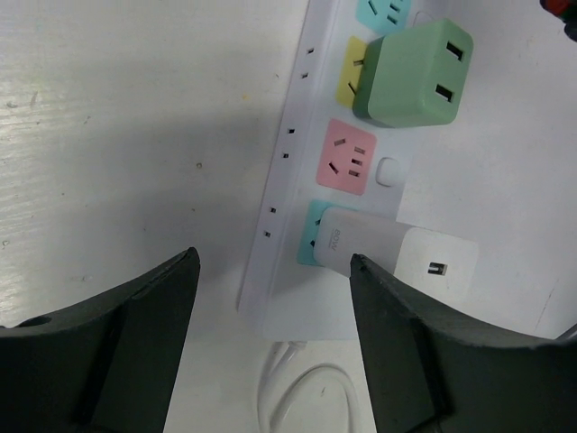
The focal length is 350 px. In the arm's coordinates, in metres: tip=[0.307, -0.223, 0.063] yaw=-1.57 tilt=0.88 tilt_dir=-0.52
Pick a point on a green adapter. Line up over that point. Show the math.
Green adapter: pixel (416, 68)
Spot straight below the gripper: (229, 239)
Error right in the picture ≈ 0.059 m
Error up in the picture ≈ 0.082 m
Picture right, in the arm's axes = (cos(yaw), sin(yaw)) = (cos(-1.57), sin(-1.57)) = (0.001, -1.000)
Picture up, in the arm's axes = (-sin(yaw), cos(yaw)) = (1.000, 0.001)
Move = error right × picture right + error up × picture up = 0.059 × (0.001, -1.000) + 0.082 × (1.000, 0.001) = (0.082, -0.059) m
Goal = tip + move = (0.307, -0.223) + (0.082, -0.059) = (0.389, -0.282) m
Distance to move = √(0.082² + (-0.059)²) = 0.101 m
Lined up before the move (within 0.02 m)? 0.101 ≥ 0.02, so no
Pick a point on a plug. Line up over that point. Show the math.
Plug: pixel (435, 262)
Spot straight below the gripper: (229, 239)
Error right in the picture ≈ 0.059 m
Error up in the picture ≈ 0.000 m
Picture right, in the arm's axes = (cos(yaw), sin(yaw)) = (cos(-1.57), sin(-1.57)) = (0.001, -1.000)
Picture up, in the arm's axes = (-sin(yaw), cos(yaw)) = (1.000, 0.001)
Move = error right × picture right + error up × picture up = 0.059 × (0.001, -1.000) + 0.000 × (1.000, 0.001) = (0.000, -0.059) m
Goal = tip + move = (0.307, -0.223) + (0.000, -0.059) = (0.307, -0.282) m
Distance to move = √(0.000² + (-0.059)²) = 0.059 m
Lined up before the move (within 0.02 m)? 0.059 ≥ 0.02, so no
